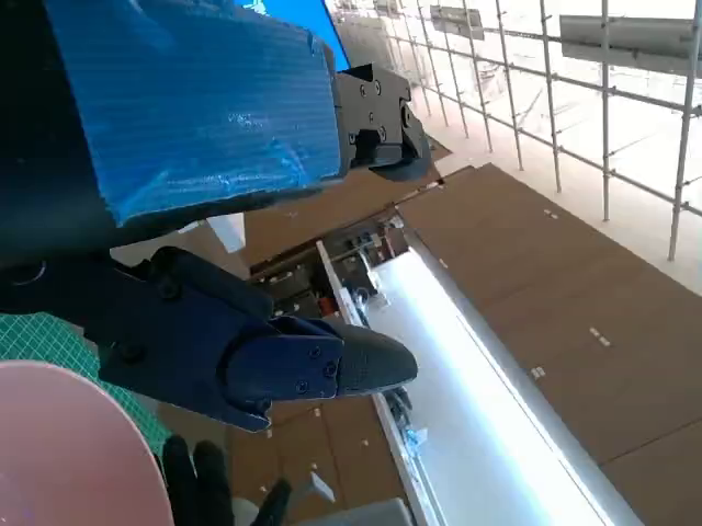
Point column 476, row 335 is at a depth of 2.6 m.
In camera coordinates, point column 495, row 373 has a depth of 2.4 m.
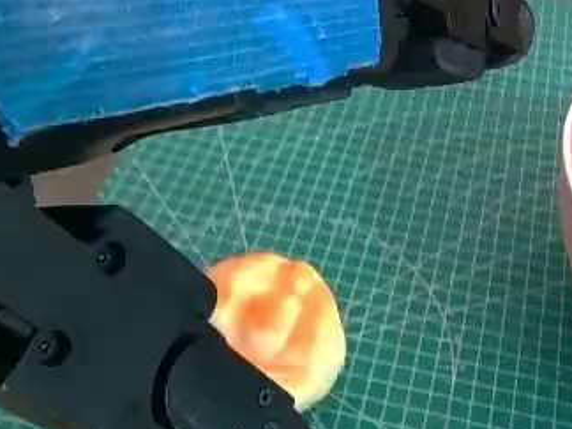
Point column 525, row 165 is at a depth of 0.4 m.
In camera coordinates, point column 482, row 272 has a depth of 0.4 m.
